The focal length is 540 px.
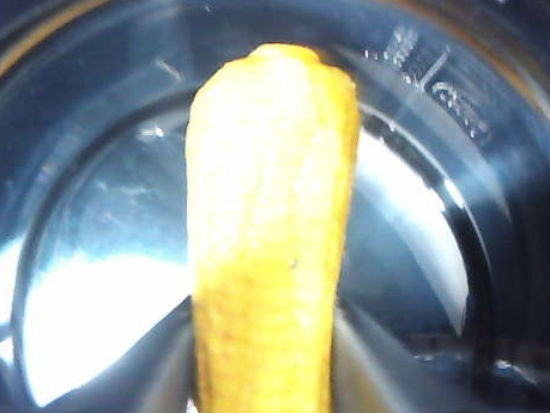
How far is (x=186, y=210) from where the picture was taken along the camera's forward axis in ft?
0.550

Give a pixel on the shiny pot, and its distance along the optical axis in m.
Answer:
[493, 275], 0.165 m

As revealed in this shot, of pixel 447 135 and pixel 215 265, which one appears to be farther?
pixel 447 135

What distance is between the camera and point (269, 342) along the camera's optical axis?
4.14 inches

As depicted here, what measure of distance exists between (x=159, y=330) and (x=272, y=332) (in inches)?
0.89

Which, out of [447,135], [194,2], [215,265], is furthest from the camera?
[447,135]

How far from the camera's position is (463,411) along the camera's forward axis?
0.081 metres

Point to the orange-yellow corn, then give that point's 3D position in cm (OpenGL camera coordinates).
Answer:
(272, 205), at (0.0, 0.0, -10.6)

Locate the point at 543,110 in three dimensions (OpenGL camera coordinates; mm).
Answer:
(68, 24, -139)

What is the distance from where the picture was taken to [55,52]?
13.9 centimetres

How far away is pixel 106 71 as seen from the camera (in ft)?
0.491

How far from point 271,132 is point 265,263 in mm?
26

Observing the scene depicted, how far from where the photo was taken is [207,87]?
0.112 meters

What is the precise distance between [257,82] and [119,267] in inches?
3.54

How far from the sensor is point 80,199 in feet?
0.565

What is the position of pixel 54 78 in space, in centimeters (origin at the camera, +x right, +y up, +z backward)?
(-5.9, 3.5, -14.4)

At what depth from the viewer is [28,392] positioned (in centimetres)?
16.9

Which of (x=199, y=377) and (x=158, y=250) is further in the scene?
(x=158, y=250)

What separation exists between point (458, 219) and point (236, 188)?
0.093m
